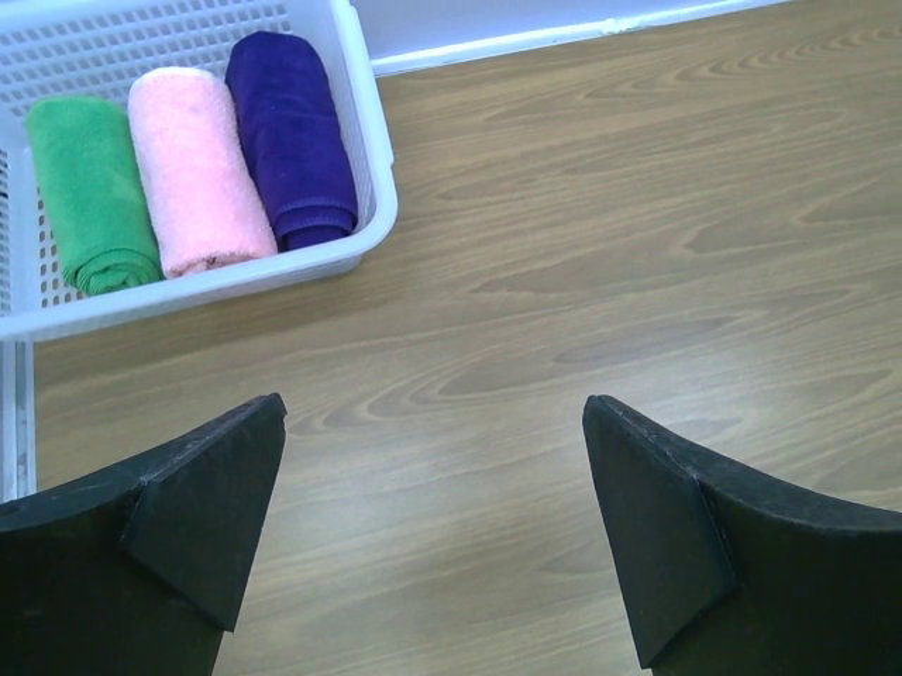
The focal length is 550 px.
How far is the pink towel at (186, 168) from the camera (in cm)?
40.0
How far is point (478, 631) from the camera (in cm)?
38.3
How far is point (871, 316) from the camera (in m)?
0.454
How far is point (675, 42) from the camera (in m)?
0.533
